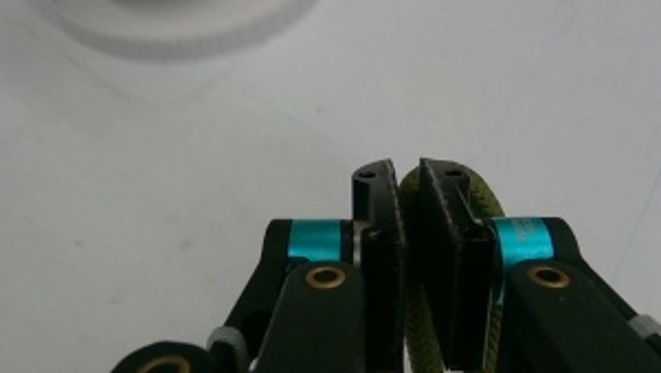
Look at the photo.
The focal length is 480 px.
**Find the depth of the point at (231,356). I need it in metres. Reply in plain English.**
0.06 m or so.

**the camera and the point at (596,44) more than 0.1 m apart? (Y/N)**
Y

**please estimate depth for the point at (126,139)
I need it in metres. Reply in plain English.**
Close to 0.23 m.

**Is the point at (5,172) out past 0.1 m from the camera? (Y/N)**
Y

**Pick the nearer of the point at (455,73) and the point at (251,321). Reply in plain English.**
The point at (251,321) sits closer.

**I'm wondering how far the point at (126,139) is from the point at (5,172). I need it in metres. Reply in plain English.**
Estimated: 0.05 m.

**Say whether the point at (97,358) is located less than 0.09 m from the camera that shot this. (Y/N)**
N

